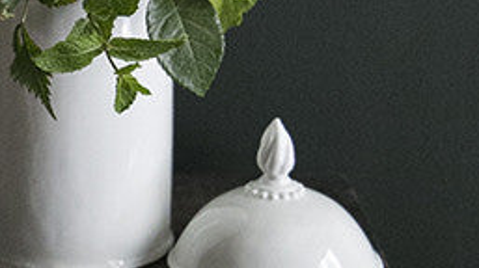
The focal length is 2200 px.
How much distance lies between the white porcelain jar at x=64, y=157 and the jar lid at x=274, y=237, point to point, in m? Tell me briefly. -> My estimate is 0.13m.
Which is the more distant of the jar lid at x=274, y=237 and pixel x=334, y=95? Tell me briefly. -> Pixel x=334, y=95, I'd say.
How far away does the white porcelain jar at x=64, y=157 sit from the point where this was shot, in m? Tell me briefly. -> Looks like 1.25m.
Please estimate how far pixel x=21, y=168 lies from pixel x=373, y=84. Give it in m. Tell me briefly. -> About 0.32m apart.
Give me the depth of pixel x=21, y=168. Give it in m. Tell me briefly. -> Somewhere near 1.26m.
please estimate depth for pixel x=373, y=84
Give it in m. Tell me briefly. -> It's about 1.49m away.
